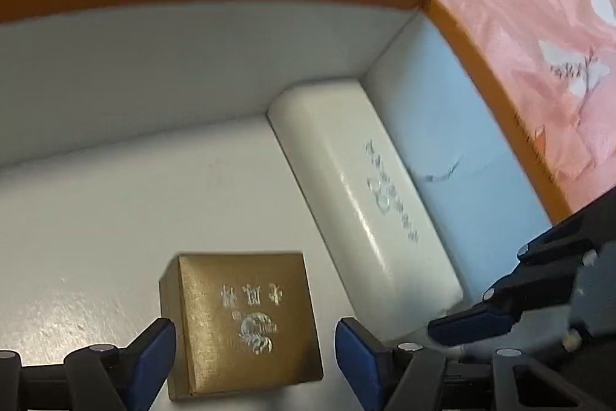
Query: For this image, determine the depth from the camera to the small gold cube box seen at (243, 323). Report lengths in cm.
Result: 14.9 cm
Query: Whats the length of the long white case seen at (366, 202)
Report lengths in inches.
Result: 5.4 in
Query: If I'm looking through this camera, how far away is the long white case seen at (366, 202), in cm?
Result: 21.8 cm
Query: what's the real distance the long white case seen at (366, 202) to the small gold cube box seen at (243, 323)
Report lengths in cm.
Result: 10.0 cm
